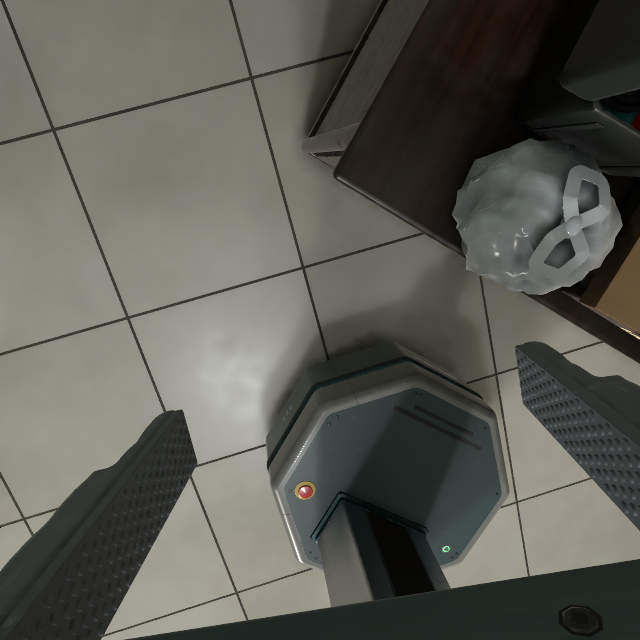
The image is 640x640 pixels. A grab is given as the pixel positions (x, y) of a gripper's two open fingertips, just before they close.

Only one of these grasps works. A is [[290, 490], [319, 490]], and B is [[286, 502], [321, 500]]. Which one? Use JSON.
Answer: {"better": "A", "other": "misses"}

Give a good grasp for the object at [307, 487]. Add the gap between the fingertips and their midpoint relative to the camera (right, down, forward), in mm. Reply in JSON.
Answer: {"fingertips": [[292, 491], [318, 489]], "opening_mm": 58, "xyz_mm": [-33, 386, 1196]}

